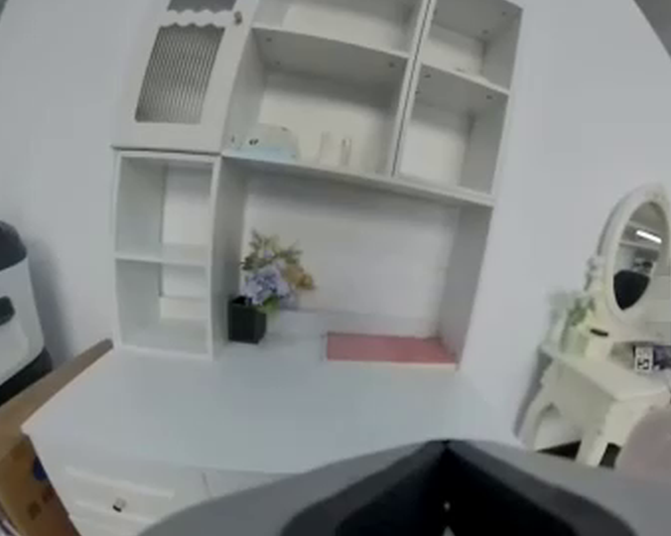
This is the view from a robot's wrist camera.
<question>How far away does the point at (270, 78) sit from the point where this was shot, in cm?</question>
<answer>86.2 cm from the camera.</answer>
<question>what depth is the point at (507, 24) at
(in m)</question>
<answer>0.674 m from the camera.</answer>
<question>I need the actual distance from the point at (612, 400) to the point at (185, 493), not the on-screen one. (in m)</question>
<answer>Close to 1.134 m.</answer>
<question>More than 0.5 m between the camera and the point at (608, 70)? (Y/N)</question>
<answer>Y</answer>
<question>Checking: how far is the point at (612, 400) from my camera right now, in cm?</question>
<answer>It's roughly 61.8 cm from the lens.</answer>
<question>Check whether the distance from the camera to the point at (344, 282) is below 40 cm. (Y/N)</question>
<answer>N</answer>
